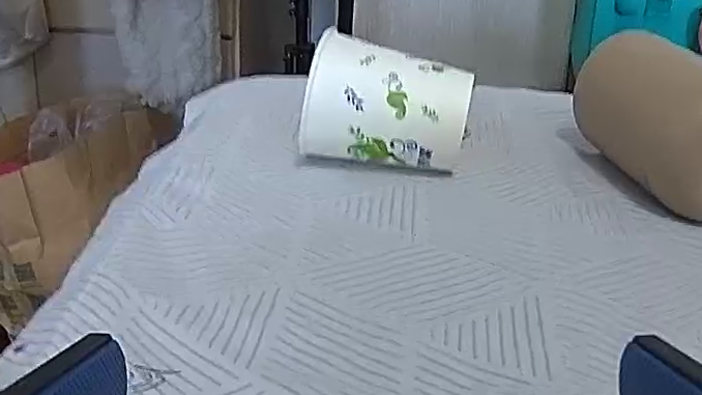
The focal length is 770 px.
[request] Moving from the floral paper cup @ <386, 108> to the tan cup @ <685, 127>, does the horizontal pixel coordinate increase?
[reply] Yes.
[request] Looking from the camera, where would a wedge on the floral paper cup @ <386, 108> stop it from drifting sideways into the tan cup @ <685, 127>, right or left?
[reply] Right.
